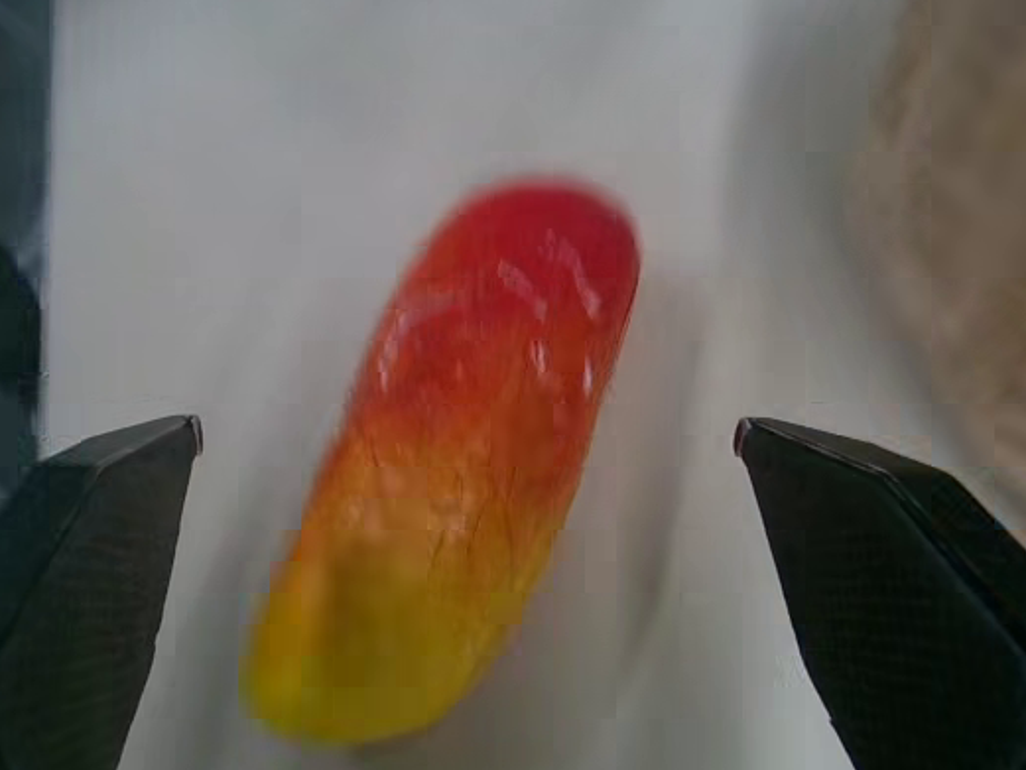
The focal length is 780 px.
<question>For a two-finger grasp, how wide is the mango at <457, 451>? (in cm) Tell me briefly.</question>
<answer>A grasp on the mango at <457, 451> requires a jaw opening of about 4.4 cm.</answer>
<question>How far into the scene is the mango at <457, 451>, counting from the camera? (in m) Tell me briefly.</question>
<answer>In this image, the depth of the mango at <457, 451> is roughly 0.132 m.</answer>
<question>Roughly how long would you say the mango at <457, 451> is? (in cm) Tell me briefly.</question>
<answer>The longest visible dimension of the mango at <457, 451> is 11.5 cm.</answer>
